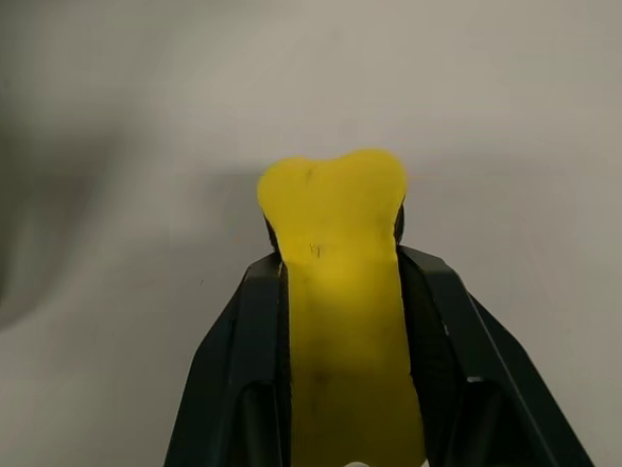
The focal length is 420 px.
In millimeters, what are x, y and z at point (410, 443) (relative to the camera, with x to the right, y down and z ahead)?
(18, 38, 76)

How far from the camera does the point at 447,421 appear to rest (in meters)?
0.066

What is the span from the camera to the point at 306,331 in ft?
0.273

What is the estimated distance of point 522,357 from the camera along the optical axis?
0.066 m

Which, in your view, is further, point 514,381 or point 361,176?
point 361,176

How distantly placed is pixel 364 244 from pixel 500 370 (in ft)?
0.119

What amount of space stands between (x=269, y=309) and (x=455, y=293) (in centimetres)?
3.3

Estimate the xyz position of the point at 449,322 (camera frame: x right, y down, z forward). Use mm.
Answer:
(23, 14, 69)

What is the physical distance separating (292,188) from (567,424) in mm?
66

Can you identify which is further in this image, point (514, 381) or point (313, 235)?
point (313, 235)

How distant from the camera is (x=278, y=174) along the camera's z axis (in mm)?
98

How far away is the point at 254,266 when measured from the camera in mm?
90

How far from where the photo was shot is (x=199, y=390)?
6.3 cm

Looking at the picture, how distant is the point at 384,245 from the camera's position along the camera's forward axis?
9.0cm

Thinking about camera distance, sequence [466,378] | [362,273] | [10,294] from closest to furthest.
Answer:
[466,378] → [362,273] → [10,294]

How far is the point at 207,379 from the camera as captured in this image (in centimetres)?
6.3

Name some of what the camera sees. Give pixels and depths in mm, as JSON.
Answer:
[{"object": "yellow eraser", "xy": [342, 291], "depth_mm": 86}]

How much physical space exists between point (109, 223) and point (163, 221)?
0.056ft
